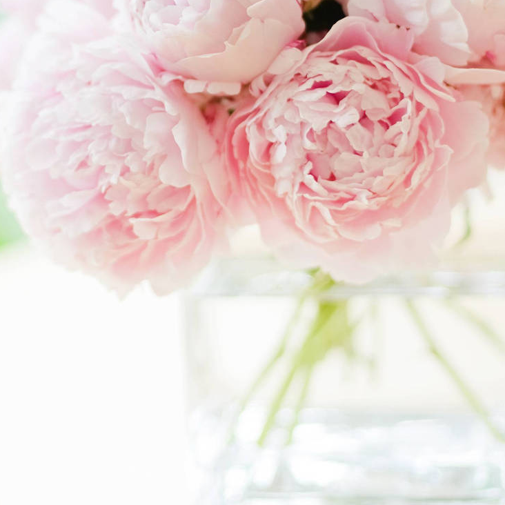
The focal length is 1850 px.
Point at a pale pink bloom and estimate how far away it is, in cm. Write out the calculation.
Pixel: (110, 156)
Opposite edges: (41, 21), (176, 286)
Apparent size = √((176 − 41)² + (286 − 21)²) = 297 px
Real size ≈ 9.8 cm
Depth = focal length × real size / apparent size = 1850 × 9.8 / 297 = 61.0 cm
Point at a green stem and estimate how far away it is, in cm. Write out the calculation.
Pixel: (454, 374)
Opposite edges: (403, 299), (502, 441)
Apparent size = √((502 − 403)² + (441 − 299)²) = 173 px
Real size ≈ 6.5 cm
Depth = focal length × real size / apparent size = 1850 × 6.5 / 173 = 69.5 cm
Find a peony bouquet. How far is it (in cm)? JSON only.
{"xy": [370, 47], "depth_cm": 60.4}
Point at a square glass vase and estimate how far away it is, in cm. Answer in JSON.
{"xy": [372, 388], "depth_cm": 69.4}
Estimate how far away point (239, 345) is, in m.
0.706
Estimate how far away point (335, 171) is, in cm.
58.8
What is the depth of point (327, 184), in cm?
58.6
